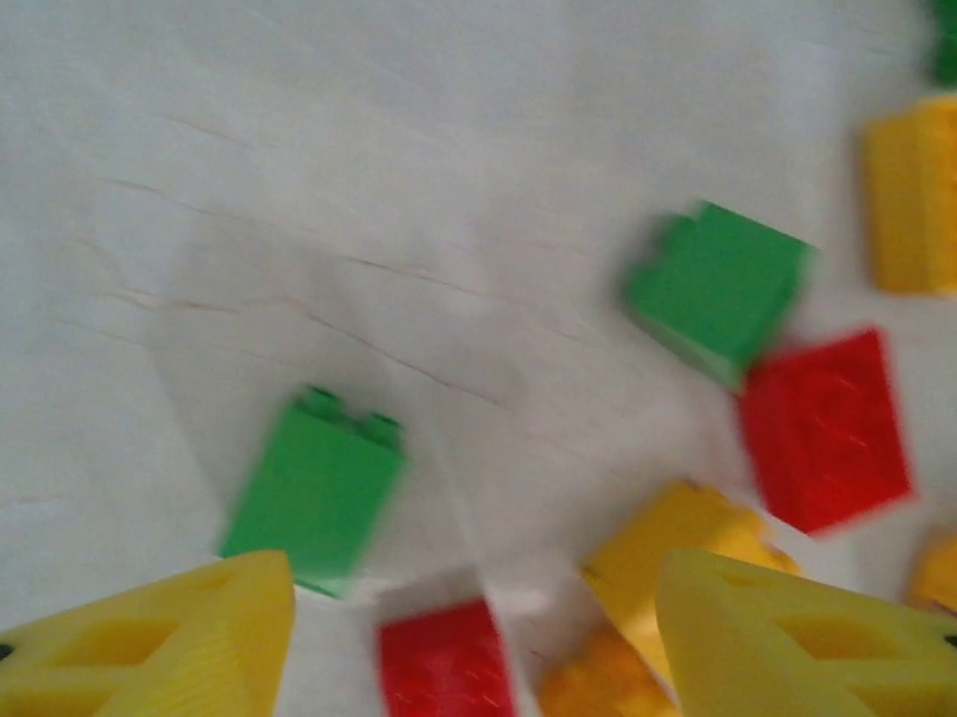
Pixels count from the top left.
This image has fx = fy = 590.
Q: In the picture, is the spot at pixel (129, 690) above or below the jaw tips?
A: Below
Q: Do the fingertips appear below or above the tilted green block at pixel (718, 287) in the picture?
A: Below
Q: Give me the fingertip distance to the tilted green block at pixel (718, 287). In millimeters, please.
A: 89 mm
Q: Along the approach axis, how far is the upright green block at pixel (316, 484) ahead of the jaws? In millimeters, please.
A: 40 mm
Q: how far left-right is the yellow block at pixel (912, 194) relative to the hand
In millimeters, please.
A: Right 112 mm
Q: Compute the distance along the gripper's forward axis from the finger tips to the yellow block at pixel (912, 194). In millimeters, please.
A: 83 mm
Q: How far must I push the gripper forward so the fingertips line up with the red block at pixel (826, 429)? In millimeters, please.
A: 56 mm
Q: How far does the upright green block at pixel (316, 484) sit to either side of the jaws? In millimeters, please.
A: Left 36 mm
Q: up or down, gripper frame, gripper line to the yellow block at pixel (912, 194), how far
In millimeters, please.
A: Up 45 mm
